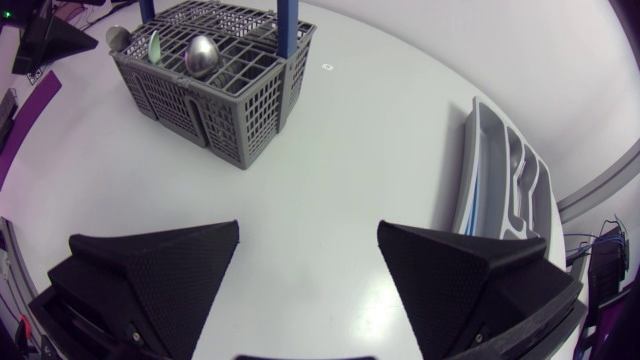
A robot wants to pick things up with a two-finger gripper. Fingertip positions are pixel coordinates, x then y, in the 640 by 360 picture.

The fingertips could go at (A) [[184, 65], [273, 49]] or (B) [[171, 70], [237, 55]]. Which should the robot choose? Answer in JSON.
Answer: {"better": "B", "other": "blocked"}

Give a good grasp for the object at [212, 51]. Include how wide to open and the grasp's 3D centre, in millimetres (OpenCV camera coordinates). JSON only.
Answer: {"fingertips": [[178, 68], [227, 52]], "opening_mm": 43, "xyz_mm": [-89, -89, 157]}

